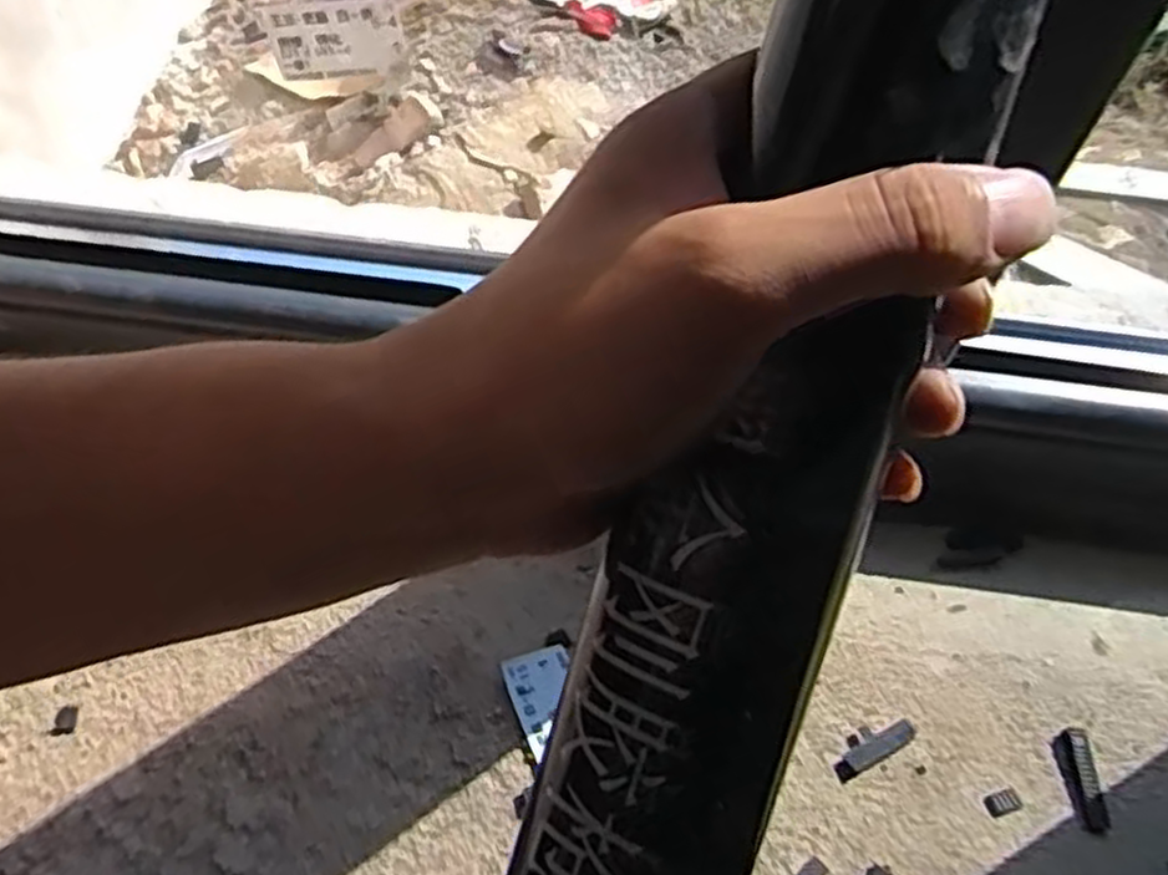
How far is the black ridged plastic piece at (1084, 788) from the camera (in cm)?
37.0
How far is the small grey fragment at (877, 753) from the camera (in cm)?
37.8
